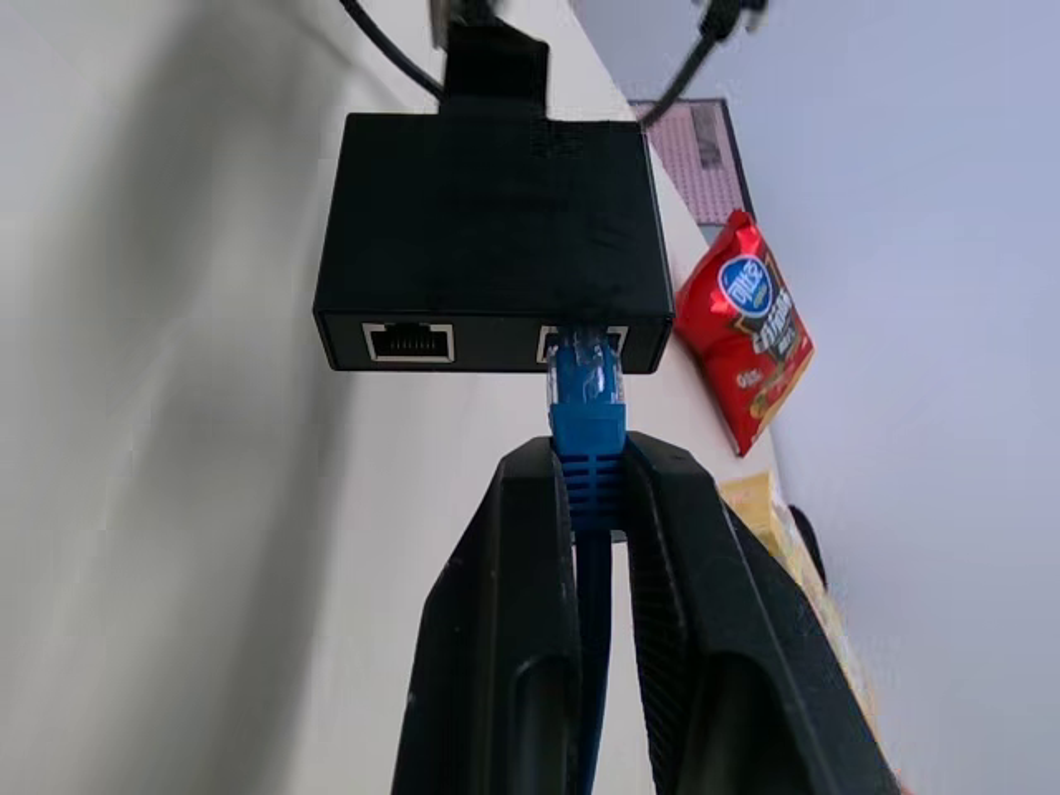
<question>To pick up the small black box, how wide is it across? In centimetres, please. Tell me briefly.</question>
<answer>6 centimeters or so.</answer>
